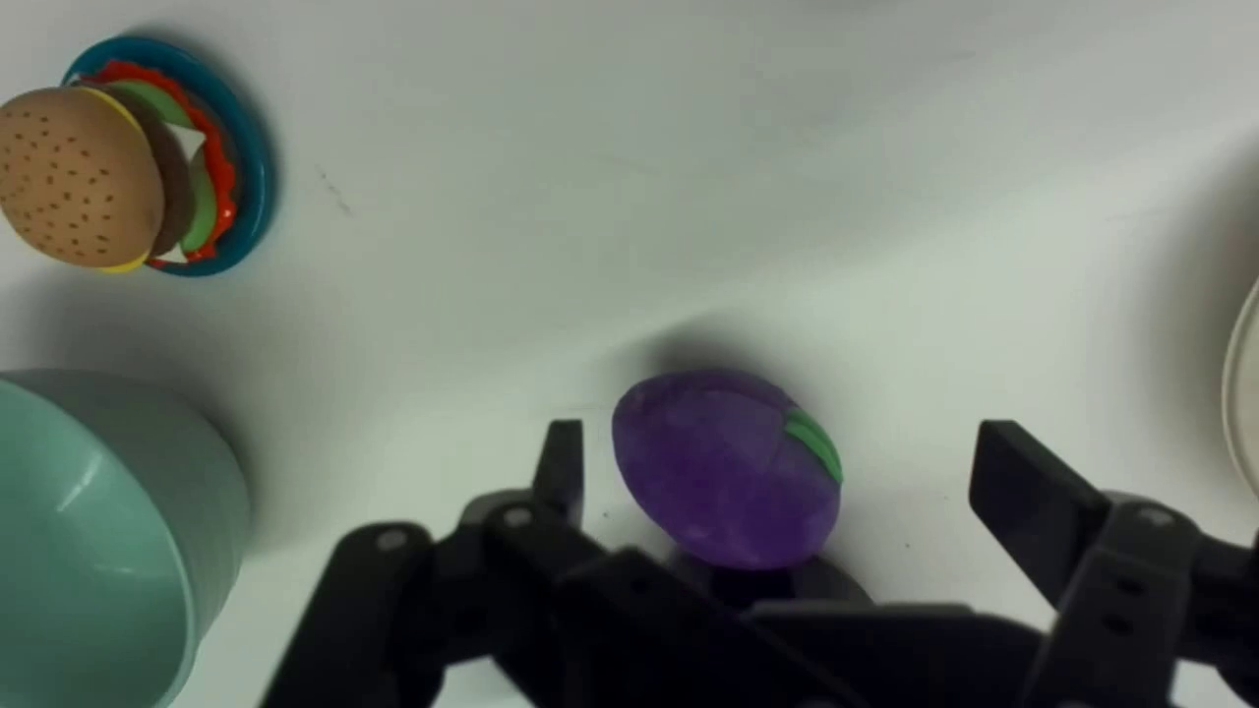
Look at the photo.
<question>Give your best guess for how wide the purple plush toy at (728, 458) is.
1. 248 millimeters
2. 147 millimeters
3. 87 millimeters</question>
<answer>3. 87 millimeters</answer>
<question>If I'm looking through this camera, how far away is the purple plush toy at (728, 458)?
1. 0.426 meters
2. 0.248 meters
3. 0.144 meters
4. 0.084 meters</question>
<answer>2. 0.248 meters</answer>
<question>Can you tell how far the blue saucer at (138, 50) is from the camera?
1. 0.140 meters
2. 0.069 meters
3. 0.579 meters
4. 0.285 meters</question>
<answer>4. 0.285 meters</answer>
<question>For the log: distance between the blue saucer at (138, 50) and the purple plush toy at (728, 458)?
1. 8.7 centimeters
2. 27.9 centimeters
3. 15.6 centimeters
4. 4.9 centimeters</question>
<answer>2. 27.9 centimeters</answer>
